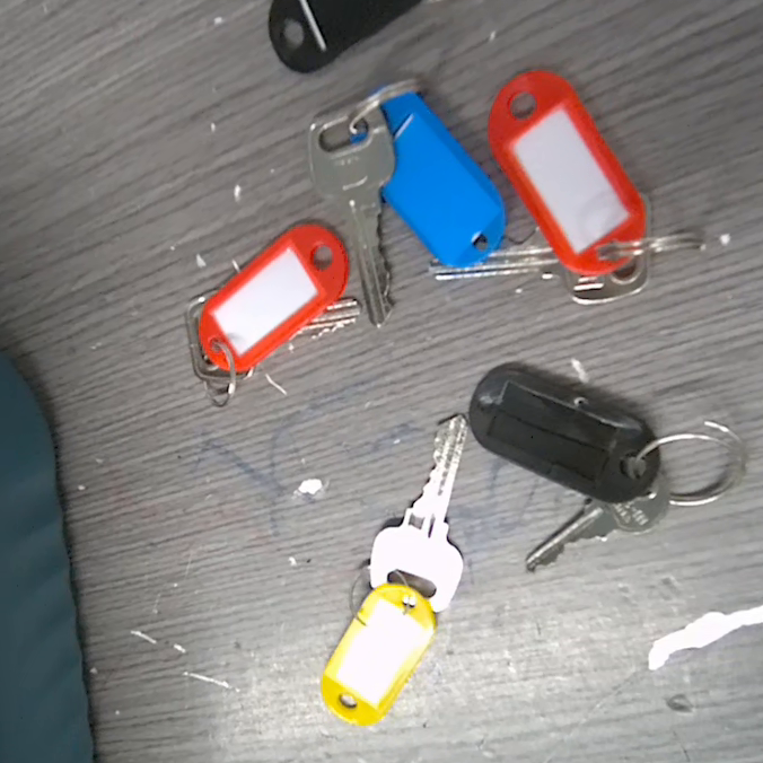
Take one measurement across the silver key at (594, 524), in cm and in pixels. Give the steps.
Actual span ≈ 3.5 cm
Opposite edges: (538, 545), (669, 497)
Span in pixels = √((669 − 538)² + (545 − 497)²) = 140 px
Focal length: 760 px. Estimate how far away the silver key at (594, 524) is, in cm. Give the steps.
Distance = focal length × actual span / span in pixels = 760 × 3.5 / 140 = 19.0 cm
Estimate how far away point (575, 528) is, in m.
0.201
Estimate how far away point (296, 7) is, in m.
0.195
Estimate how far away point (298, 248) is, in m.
0.209
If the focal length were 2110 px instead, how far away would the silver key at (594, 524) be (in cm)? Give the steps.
Distance = focal length × actual span / span in pixels = 2110 × 3.5 / 140 = 52.8 cm
